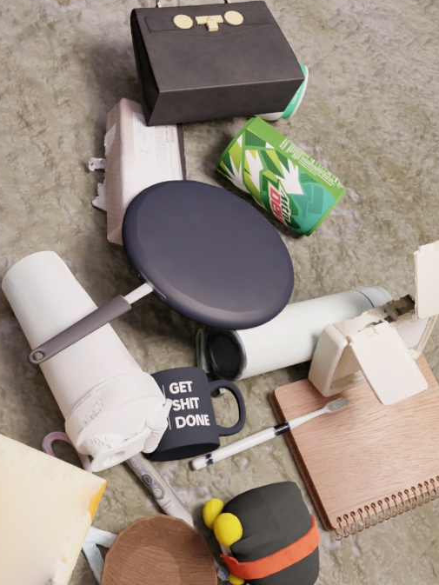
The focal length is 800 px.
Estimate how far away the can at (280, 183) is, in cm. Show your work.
Edges: (232, 139), (327, 215)
Actual size parallel to the image plane ≈ 14.9 cm
Size in pixels = sqrt((327 - 232)^2 + (215 - 139)^2) = 122 px
Distance = focal length * actual size / size in pixels = 800 * 14.9 / 122 = 97.7 cm
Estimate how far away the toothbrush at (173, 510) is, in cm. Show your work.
Edges: (133, 456), (227, 578)
Actual size parallel to the image plane ≈ 15.2 cm
Size in pixels = sqrt((227 - 133)^2 + (578 - 456)^2) = 154 px
Distance = focal length * actual size / size in pixels = 800 * 15.2 / 154 = 79.0 cm
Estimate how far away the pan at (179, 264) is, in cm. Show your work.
Edges: (34, 348), (288, 302)
Actual size parallel to the image plane ≈ 25.7 cm
Size in pixels = sqrt((288 - 34)^2 + (348 - 302)^2) = 258 px
Distance = focal length * actual size / size in pixels = 800 * 25.7 / 258 = 79.7 cm
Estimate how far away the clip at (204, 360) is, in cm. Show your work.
Edges: (196, 330), (217, 397)
Actual size parallel to the image plane ≈ 7.7 cm
Size in pixels = sqrt((217 - 196)^2 + (397 - 330)^2) = 70 px
Distance = focal length * actual size / size in pixels = 800 * 7.7 / 70 = 88.0 cm
